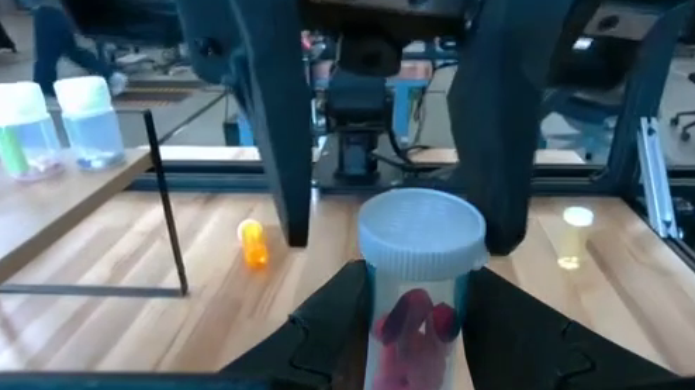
[request] How wide do my fingers need to spread to hold the cap at (422, 227) in inches? Format: JSON
[reply] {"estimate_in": 1.0}
[request] Is the orange bottle at (251, 230) or is the cap at (422, 227) the farther one from the camera? Format: JSON
[reply] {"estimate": "orange bottle"}
